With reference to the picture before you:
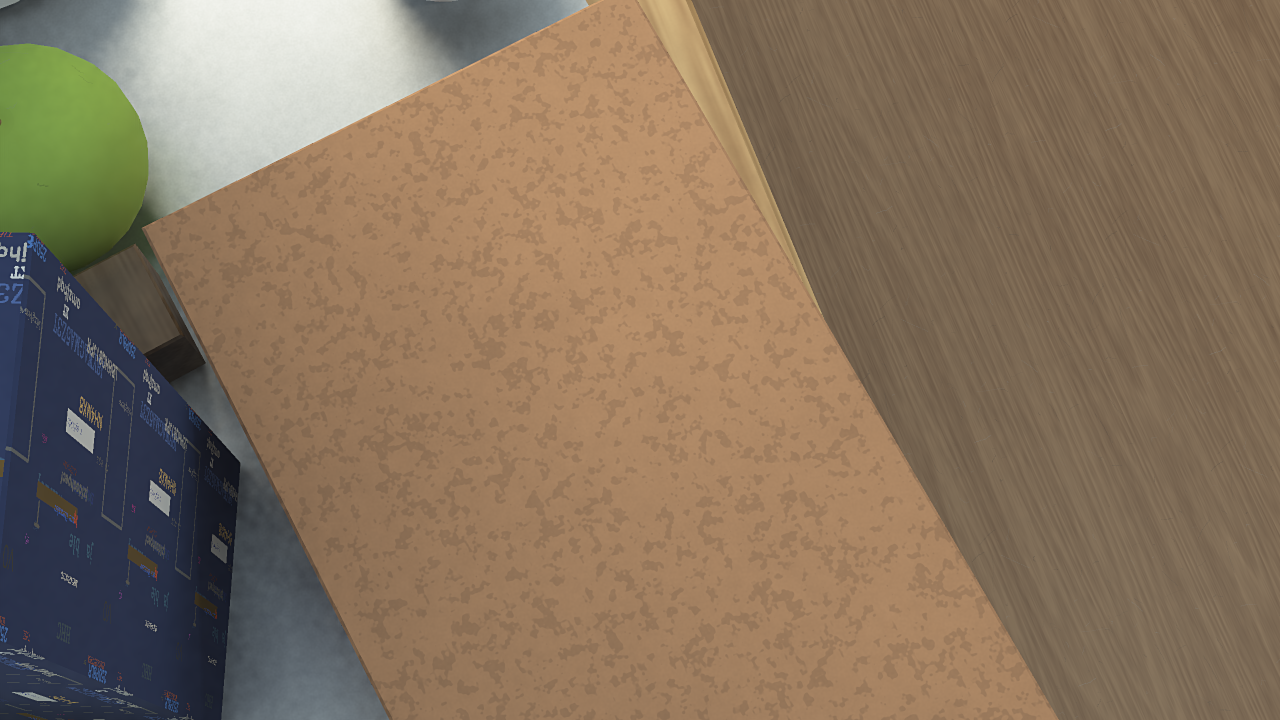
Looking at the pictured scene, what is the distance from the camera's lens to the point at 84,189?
540 millimetres

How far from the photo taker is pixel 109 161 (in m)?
0.545

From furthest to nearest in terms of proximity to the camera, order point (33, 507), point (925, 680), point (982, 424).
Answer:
point (982, 424)
point (925, 680)
point (33, 507)

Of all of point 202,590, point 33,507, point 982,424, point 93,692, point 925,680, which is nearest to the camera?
point 33,507

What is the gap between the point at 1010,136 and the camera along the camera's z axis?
153.0 cm

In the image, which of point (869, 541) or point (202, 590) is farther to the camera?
point (202, 590)

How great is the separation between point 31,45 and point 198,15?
63 millimetres

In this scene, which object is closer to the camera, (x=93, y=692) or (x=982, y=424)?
(x=93, y=692)

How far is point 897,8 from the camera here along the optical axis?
1.556 metres

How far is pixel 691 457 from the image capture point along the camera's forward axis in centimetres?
49.5

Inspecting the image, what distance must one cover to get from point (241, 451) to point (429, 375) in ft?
0.316

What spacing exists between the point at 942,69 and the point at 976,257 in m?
0.149

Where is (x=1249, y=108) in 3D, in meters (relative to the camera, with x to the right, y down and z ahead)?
(0.456, -0.188, 1.536)

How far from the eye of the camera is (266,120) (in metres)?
0.597

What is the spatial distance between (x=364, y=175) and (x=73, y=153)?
8.4 centimetres

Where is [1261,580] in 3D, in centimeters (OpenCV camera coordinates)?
(43.7, 15.5, 144.6)

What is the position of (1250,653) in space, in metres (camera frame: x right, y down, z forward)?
(0.426, 0.205, 1.433)

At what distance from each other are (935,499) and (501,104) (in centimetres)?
98.7

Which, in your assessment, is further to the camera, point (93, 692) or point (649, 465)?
point (649, 465)

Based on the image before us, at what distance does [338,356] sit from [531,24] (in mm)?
149

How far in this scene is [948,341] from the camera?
149.0 cm

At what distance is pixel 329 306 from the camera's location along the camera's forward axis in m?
0.504

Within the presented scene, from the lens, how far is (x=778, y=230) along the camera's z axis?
1.933ft
